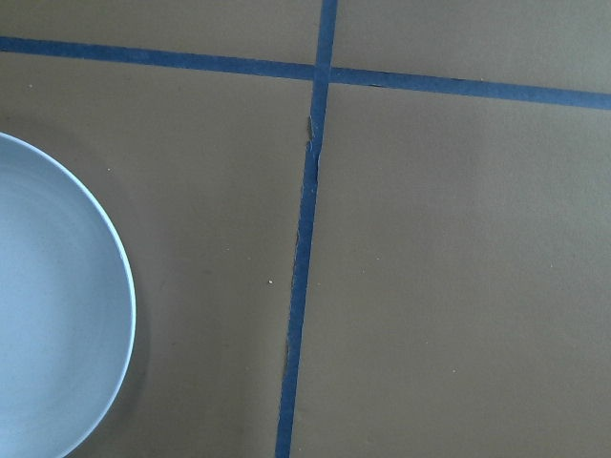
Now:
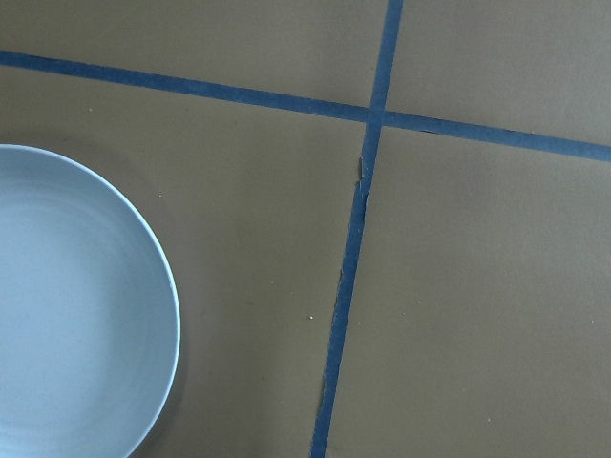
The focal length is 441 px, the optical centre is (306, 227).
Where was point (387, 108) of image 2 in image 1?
[333, 64]
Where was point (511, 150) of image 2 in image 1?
[460, 99]
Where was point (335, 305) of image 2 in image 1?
[294, 268]
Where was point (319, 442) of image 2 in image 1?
[287, 405]
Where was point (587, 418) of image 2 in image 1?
[551, 363]
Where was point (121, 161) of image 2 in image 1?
[67, 136]
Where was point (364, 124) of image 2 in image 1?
[311, 82]
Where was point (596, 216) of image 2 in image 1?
[549, 160]
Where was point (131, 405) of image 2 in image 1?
[94, 381]
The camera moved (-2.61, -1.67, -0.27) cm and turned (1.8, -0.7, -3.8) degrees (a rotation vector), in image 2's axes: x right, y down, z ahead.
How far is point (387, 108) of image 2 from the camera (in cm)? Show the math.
Match in image 1: (333, 64)
Lens distortion: small
With the camera's turn undone = (333, 64) rotated by (-1.8, 0.7, 3.8) degrees = (348, 82)
Shift in x = 348 - 387 = -39 px
Pixels from centre = 348 - 306 = 42 px
Depth = (focal length × move right - pixels from centre × move ahead) / shift = (441 × (-2.61) - 42 × (-0.27)) / (-39) = (-1151.01 - (-11.34)) / (-39) = -1139.67 / (-39) = 29.2 cm
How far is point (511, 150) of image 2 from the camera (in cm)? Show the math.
Match in image 1: (460, 99)
Lens distortion: small
With the camera's turn undone = (460, 99) rotated by (-1.8, 0.7, 3.8) degrees = (472, 124)
Shift in x = 472 - 511 = -39 px
Pixels from centre = 472 - 306 = 166 px
Depth = (focal length × move right - pixels from centre × move ahead) / shift = (441 × (-2.61) - 166 × (-0.27)) / (-39) = (-1151.01 - (-44.82)) / (-39) = -1106.19 / (-39) = 28.4 cm
